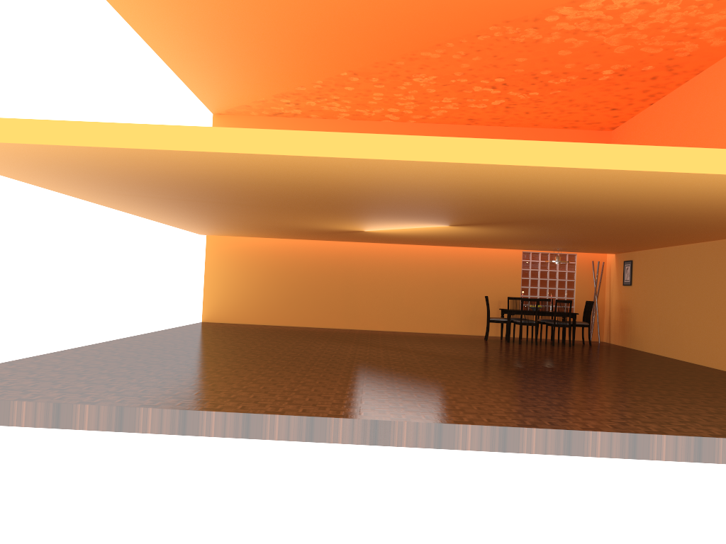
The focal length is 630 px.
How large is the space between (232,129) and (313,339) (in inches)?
236

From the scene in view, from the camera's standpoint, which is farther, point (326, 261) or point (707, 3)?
point (326, 261)

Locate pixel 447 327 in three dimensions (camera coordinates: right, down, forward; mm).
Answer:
(1669, 1105, 12489)

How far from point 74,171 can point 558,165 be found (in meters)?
3.87

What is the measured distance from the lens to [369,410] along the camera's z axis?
442cm

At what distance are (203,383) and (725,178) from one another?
419 centimetres

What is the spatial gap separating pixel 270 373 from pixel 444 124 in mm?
8089

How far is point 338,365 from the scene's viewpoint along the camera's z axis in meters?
6.77

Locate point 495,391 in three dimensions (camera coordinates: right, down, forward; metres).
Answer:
(1.17, 1.05, 5.54)

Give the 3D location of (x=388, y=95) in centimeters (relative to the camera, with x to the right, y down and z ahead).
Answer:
(44, -306, 1092)

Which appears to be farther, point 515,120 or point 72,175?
point 515,120

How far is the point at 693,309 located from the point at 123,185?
775cm

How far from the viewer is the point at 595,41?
817cm

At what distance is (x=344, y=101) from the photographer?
11.4m

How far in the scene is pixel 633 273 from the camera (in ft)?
36.5

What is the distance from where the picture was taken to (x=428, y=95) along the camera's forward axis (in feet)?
35.3

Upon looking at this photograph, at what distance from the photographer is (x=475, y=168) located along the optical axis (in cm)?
430

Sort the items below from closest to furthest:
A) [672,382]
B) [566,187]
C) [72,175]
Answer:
[566,187] < [72,175] < [672,382]

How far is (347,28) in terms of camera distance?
8136 mm

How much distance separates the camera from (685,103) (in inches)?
375

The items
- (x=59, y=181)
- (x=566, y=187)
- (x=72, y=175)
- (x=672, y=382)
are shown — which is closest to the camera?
(x=566, y=187)

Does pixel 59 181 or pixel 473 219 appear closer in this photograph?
pixel 59 181

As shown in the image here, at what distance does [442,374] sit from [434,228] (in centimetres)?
274
